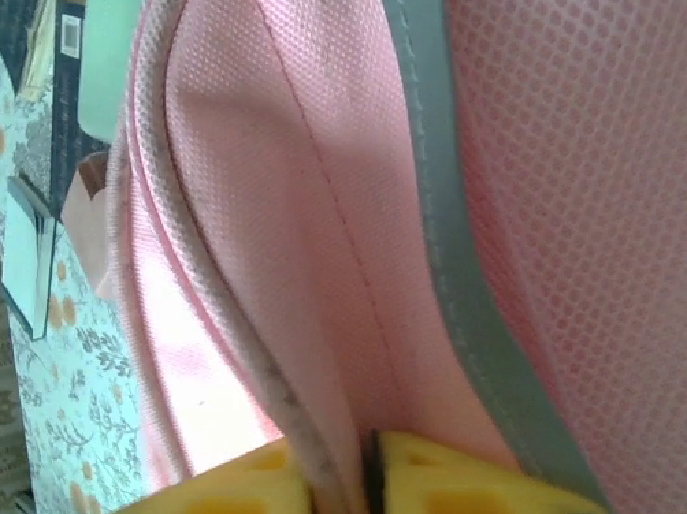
**Question:** Suppose you drive the end effector forward by 3 cm. Would you still come up short of the student bag near column 296, row 201? Return a boolean.
**Answer:** false

**Question:** Tell me if the tool tip is pointed at the student bag near column 296, row 201 with no more than 3.1 cm of miss. Return a boolean.
**Answer:** false

